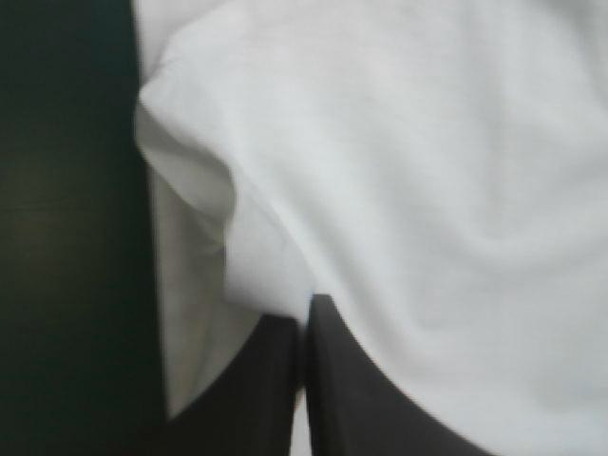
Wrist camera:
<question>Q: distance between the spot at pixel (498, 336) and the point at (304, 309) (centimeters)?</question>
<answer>That's roughly 11.7 cm.</answer>
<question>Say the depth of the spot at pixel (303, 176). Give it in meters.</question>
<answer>The spot at pixel (303, 176) sits about 0.163 m away.</answer>
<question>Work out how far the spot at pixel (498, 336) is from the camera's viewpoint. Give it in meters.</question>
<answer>Estimated at 0.189 m.</answer>
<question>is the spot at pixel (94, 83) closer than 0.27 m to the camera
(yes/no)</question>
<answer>Yes</answer>
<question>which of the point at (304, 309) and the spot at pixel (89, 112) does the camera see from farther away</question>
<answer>The spot at pixel (89, 112) is further away.</answer>
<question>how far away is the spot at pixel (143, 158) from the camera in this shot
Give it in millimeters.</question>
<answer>That's 158 mm.</answer>
